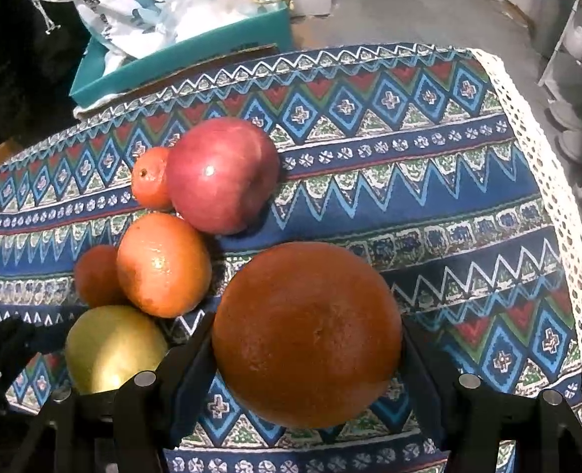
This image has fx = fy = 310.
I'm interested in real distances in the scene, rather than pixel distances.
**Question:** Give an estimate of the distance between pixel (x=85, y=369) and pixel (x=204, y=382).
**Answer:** 10.0 cm

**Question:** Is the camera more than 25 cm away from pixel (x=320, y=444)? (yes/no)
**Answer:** No

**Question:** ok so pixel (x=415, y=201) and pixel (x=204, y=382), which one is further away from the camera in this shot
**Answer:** Pixel (x=415, y=201)

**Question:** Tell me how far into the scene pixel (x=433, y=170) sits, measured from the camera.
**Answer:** 19.7 cm

